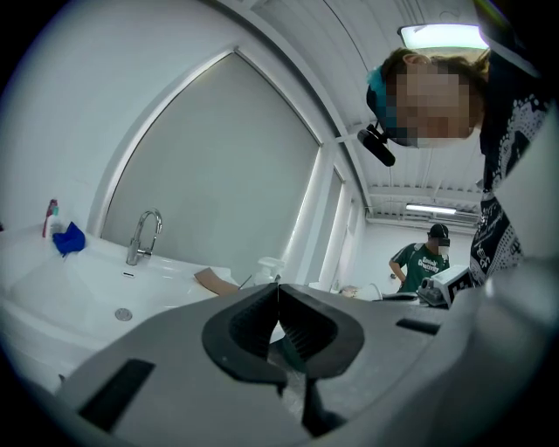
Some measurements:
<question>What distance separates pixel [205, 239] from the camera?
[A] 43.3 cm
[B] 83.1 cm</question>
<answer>[B]</answer>
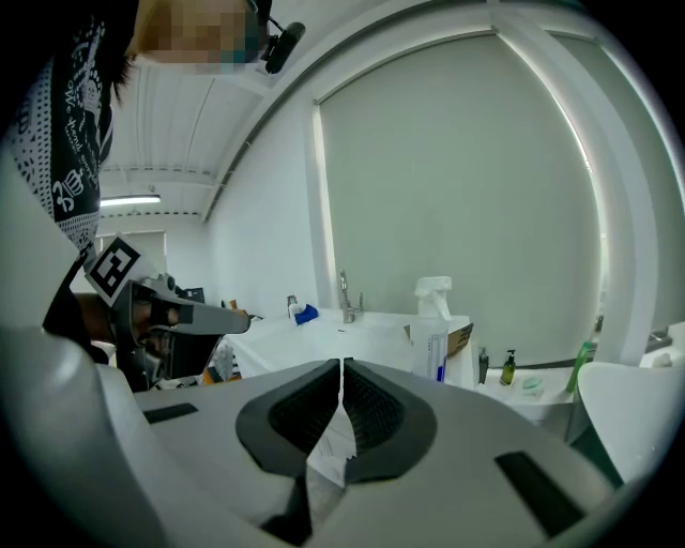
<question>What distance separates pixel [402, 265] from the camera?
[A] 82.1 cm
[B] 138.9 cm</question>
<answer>[A]</answer>
